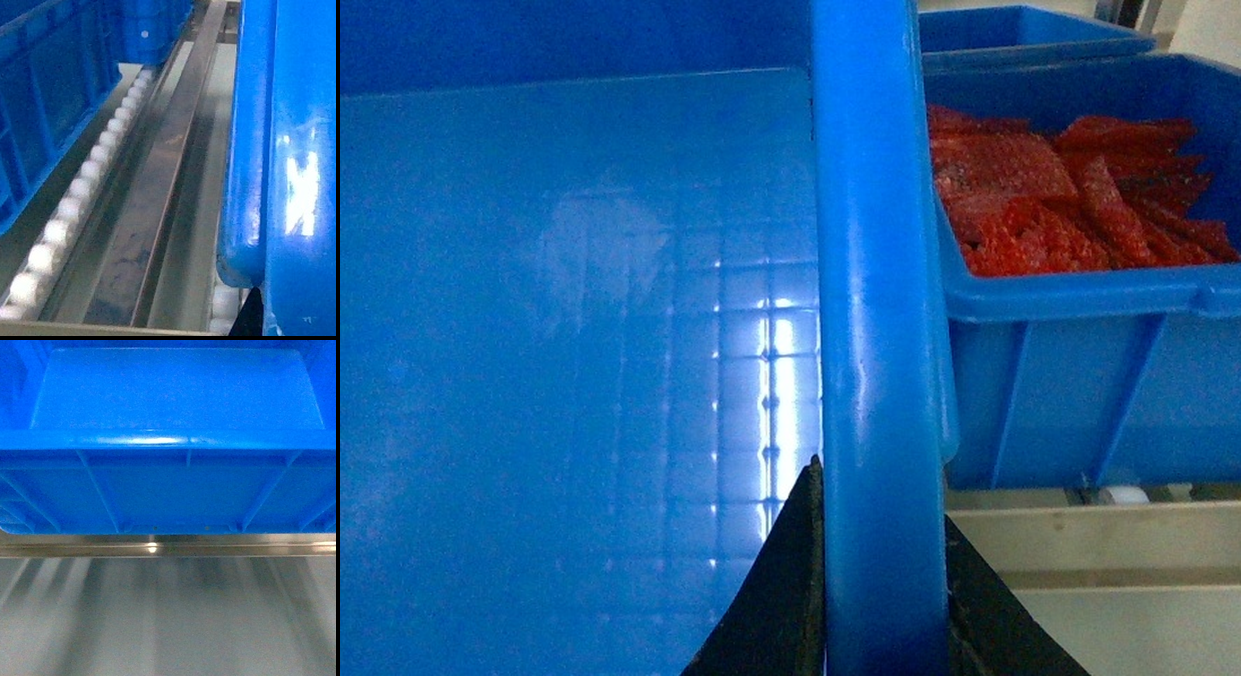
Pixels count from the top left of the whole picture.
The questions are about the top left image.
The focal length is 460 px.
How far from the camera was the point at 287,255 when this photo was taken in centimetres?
6.6

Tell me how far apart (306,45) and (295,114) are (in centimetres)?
1.2

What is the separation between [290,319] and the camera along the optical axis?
0.062 m

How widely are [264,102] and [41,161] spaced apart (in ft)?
1.591

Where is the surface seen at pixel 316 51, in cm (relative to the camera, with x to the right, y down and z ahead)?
(2.5, -2.0, 7.5)

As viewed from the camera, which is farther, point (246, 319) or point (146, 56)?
point (146, 56)

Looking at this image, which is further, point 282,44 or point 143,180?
point 143,180

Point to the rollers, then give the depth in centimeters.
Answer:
(76, 203), 52.1 centimeters

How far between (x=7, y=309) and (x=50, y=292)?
4.3cm

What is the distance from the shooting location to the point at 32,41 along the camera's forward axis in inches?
19.82

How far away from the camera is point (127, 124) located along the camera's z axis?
682 millimetres

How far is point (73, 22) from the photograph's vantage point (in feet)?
1.967

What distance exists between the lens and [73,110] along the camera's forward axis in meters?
0.618

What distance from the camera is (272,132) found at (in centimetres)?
7.4

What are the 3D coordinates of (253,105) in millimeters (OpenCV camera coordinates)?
(15, -11, 78)

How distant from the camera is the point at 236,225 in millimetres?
72

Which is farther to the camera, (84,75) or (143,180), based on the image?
(84,75)

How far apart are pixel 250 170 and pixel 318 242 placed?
17 millimetres
